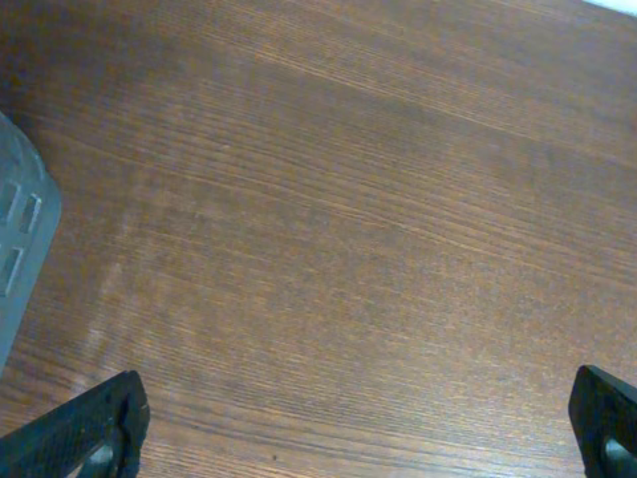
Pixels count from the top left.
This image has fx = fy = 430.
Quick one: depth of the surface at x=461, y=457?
approximately 0.288 m
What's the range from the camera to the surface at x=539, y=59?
approximately 0.354 m
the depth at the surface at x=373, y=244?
approximately 0.317 m
